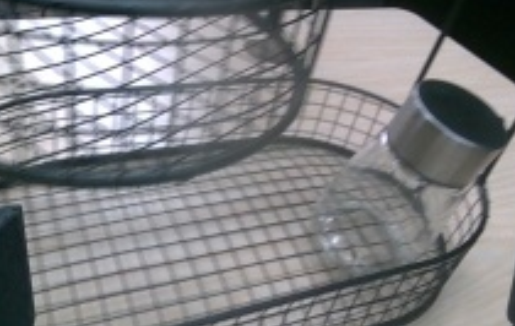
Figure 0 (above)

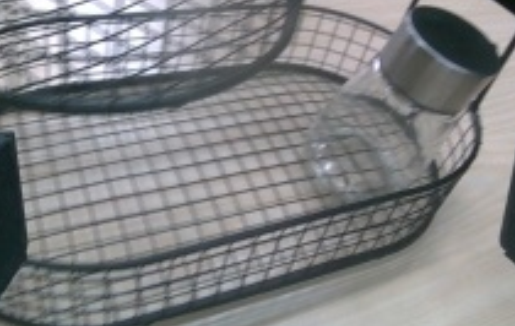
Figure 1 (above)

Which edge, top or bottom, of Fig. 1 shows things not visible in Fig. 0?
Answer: Bottom
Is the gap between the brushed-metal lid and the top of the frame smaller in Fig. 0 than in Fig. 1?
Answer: No
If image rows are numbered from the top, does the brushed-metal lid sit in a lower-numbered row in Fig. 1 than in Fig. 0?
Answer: Yes
